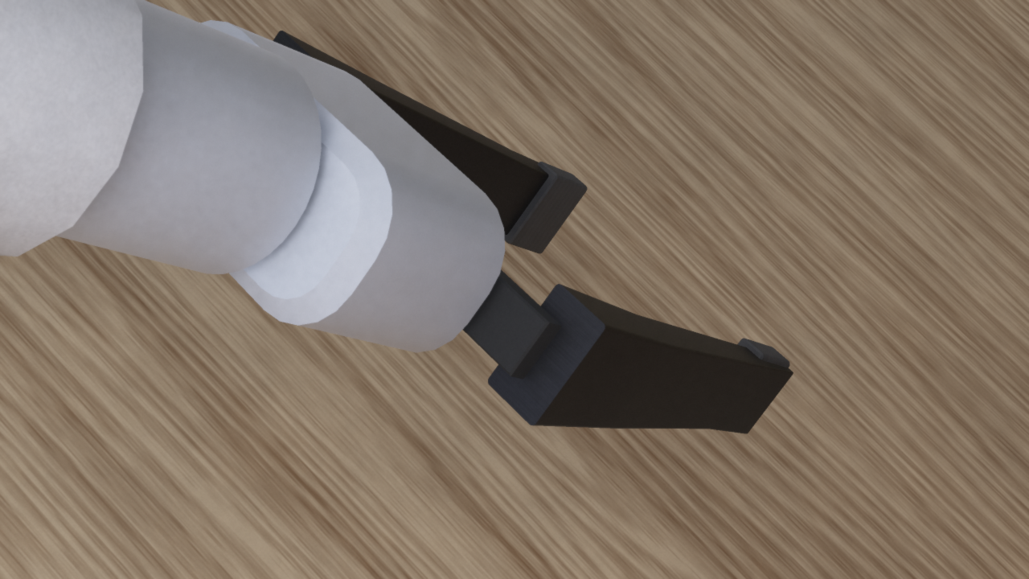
1. what is distance between the spot at pixel x=200, y=11 and the spot at pixel x=202, y=70
Give it in inches. Reply in plain English.
Straight-line distance, the spot at pixel x=200, y=11 to the spot at pixel x=202, y=70: 13.4 inches.
2. Report the depth value at the spot at pixel x=353, y=214. Give it in inches. Reply in plain English.
Along the camera's viewing axis, the spot at pixel x=353, y=214 is 14.7 inches out.
3. Depth reading at the spot at pixel x=516, y=141 (inches)? Reply in plain English.
Relative to the camera, the spot at pixel x=516, y=141 sits at a depth of 27.1 inches.
4. Please compare the spot at pixel x=200, y=11 and the spot at pixel x=202, y=70 and say which is nearer to the camera. Reply in plain English.
Weighing the spot at pixel x=200, y=11 against the spot at pixel x=202, y=70 for camera distance, the nearer is the spot at pixel x=202, y=70.
5. Can you tell if the spot at pixel x=428, y=149 is more than 8 inches away from the camera? Return a boolean.
true
6. How far is the spot at pixel x=530, y=358 from me, looking through this camera (inches)? Reply in plain English.
Relative to the camera, the spot at pixel x=530, y=358 sits at a depth of 16.0 inches.
